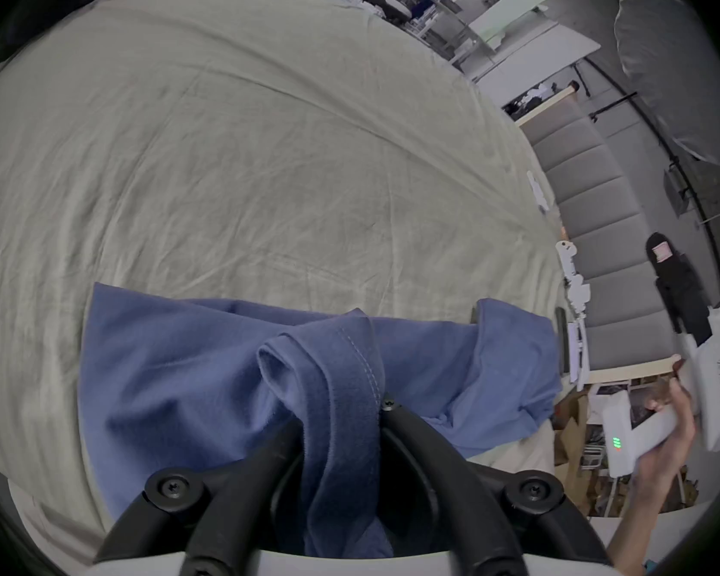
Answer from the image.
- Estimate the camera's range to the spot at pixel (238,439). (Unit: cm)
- 9.7 cm
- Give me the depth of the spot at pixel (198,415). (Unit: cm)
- 9.3 cm
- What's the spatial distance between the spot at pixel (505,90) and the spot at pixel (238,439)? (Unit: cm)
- 330.5 cm
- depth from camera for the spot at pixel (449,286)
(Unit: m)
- 0.235 m
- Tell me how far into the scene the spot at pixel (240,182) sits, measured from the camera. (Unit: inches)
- 5.7 in
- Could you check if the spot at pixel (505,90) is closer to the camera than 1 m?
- Nope
